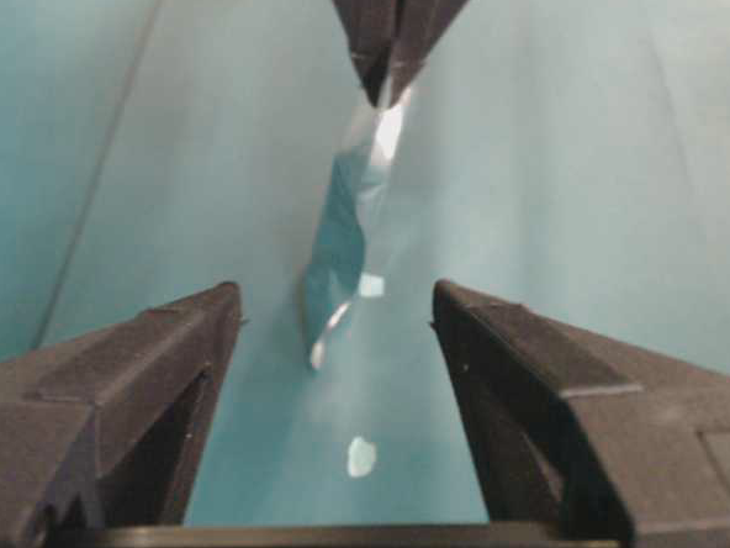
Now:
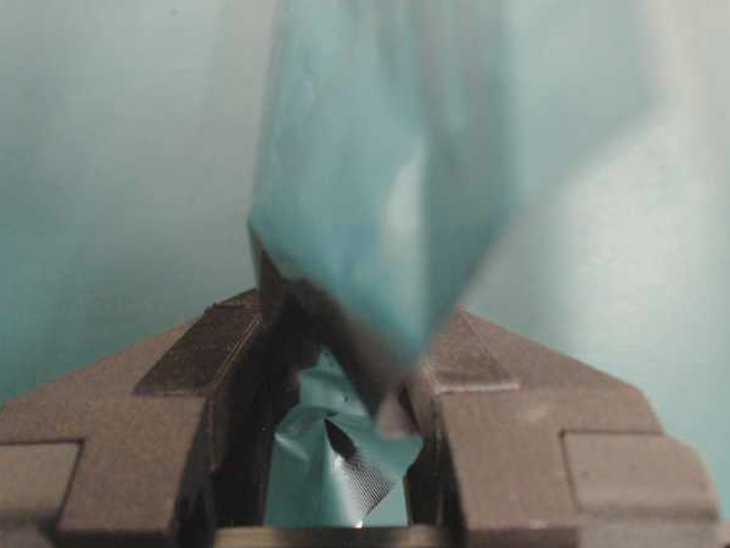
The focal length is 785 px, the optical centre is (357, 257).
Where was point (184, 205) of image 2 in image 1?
[267, 187]
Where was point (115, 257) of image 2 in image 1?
[234, 207]
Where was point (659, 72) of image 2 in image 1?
[507, 142]
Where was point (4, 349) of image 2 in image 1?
[180, 244]
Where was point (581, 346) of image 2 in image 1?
[455, 261]
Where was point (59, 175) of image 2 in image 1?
[206, 170]
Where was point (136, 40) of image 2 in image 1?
[244, 109]
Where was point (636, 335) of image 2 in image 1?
[482, 258]
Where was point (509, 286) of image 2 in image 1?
[423, 234]
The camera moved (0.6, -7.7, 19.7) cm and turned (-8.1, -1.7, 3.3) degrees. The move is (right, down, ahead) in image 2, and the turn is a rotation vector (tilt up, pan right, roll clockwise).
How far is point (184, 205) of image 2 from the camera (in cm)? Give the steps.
In image 1: (267, 187)
Lens distortion: small
Corrected for the turn = (267, 187) rotated by (8.1, 1.7, -3.3) degrees = (282, 78)
Shift in y = 78 - 205 = -127 px
Pixels from centre = 78 - 257 = -179 px
Depth = (focal length * move down - pixels from centre * move ahead) / shift = (785 * (-7.7) - (-179) * 19.7) / (-127) = (-6044.5 - (-3526.3)) / (-127) = -2518.2 / (-127) = 19.8 cm
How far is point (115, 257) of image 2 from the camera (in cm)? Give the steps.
In image 1: (234, 207)
Lens distortion: small
Corrected for the turn = (234, 207) rotated by (8.1, 1.7, -3.3) degrees = (250, 101)
Shift in y = 101 - 257 = -156 px
Pixels from centre = 101 - 257 = -156 px
Depth = (focal length * move down - pixels from centre * move ahead) / shift = (785 * (-7.7) - (-156) * 19.7) / (-156) = (-6044.5 - (-3073.2)) / (-156) = -2971.3 / (-156) = 19.0 cm
